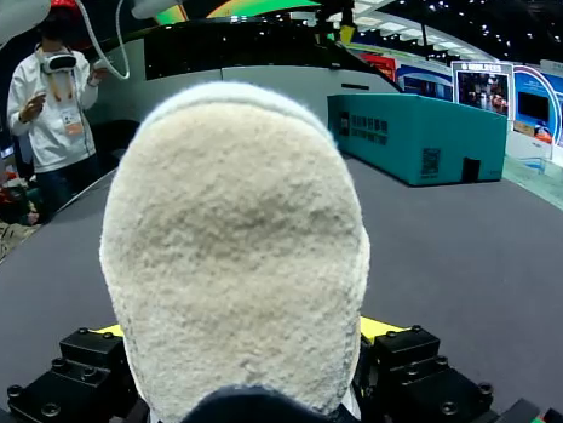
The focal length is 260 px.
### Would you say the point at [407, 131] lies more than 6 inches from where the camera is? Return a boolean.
true

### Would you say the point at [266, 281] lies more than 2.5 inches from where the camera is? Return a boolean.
false

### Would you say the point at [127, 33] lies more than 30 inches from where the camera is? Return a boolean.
true

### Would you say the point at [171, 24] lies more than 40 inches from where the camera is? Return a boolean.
true

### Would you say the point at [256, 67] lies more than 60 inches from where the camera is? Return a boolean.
true

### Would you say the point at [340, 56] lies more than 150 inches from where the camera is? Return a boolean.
false

